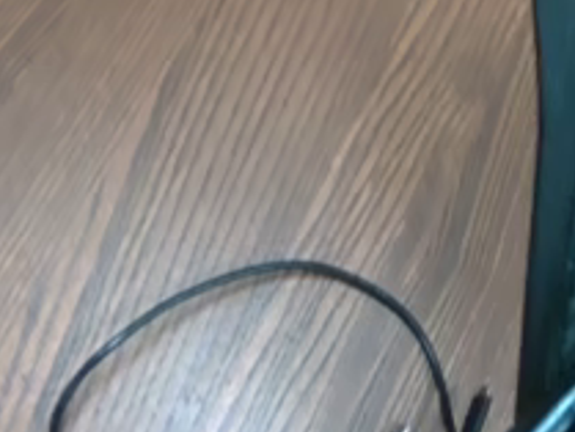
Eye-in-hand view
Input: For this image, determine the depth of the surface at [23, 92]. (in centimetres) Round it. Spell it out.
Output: fifty-six centimetres
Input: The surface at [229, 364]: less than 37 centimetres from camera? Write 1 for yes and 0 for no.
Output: 0
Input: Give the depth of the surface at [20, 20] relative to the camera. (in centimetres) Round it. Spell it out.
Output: fifty-eight centimetres
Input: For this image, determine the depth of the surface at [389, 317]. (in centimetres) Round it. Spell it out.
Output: fifty-one centimetres
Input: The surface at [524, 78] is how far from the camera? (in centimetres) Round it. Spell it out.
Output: fifty-seven centimetres
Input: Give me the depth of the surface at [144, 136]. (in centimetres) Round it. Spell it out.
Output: fifty-five centimetres
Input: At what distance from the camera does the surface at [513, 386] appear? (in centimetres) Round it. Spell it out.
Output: fifty centimetres
